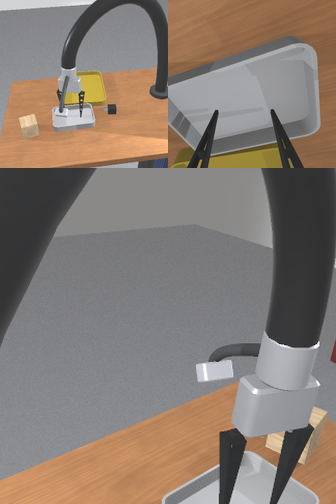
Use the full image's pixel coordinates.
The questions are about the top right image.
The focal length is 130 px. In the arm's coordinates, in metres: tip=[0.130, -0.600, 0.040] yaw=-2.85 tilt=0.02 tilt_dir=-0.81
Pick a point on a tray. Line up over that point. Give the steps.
Tray: pixel (244, 96)
Where the gripper would land: (244, 108)
Error right in the picture ≈ 0.000 m
Error up in the picture ≈ 0.018 m
Picture right, in the arm's axes = (cos(yaw), sin(yaw)) = (cos(-2.85), sin(-2.85)) = (-0.958, -0.287)
Picture up, in the arm's axes = (-sin(yaw), cos(yaw)) = (0.287, -0.958)
Move = error right × picture right + error up × picture up = 0.000 × (-0.958, -0.287) + 0.018 × (0.287, -0.958) = (0.005, -0.017) m
Goal = tip + move = (0.130, -0.600) + (0.005, -0.017) = (0.135, -0.617) m
Distance to move = √(0.005² + (-0.017)²) = 0.018 m
Lined up before the move (within 0.02 m)? 0.018 < 0.02, so yes
